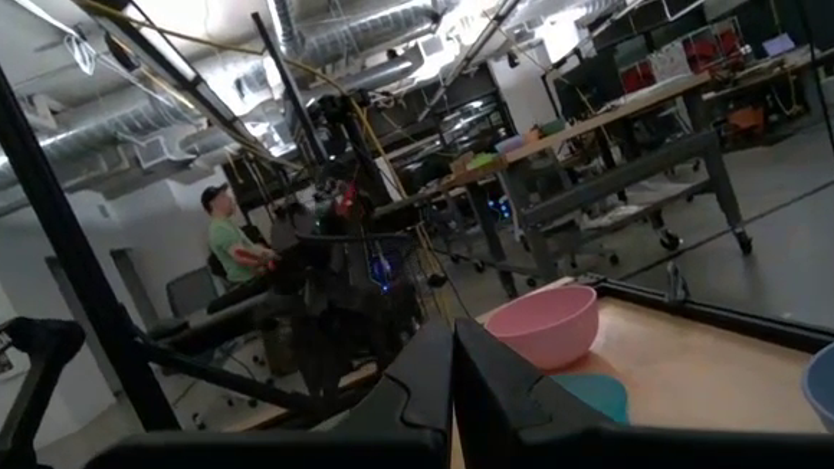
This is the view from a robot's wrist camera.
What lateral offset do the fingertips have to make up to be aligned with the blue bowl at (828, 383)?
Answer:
Right 0.261 metres.
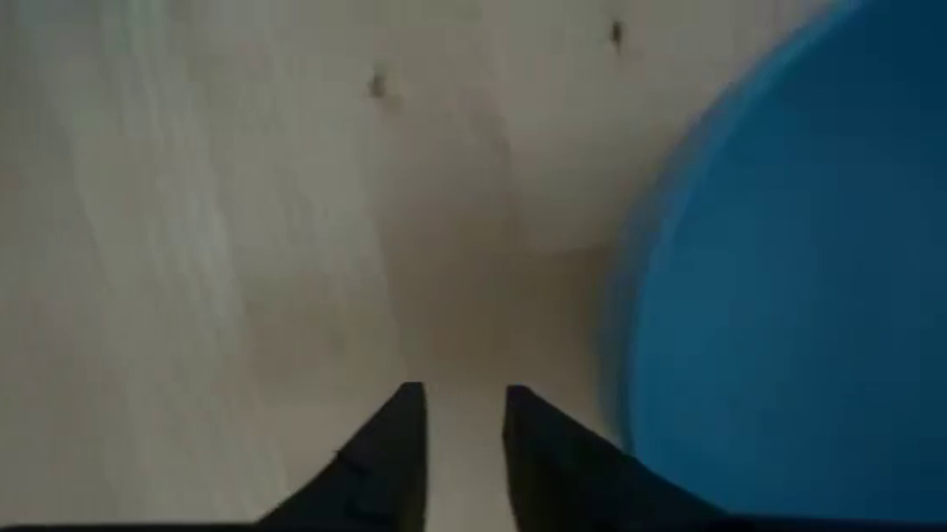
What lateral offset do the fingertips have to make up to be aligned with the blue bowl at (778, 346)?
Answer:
Right 0.081 metres.
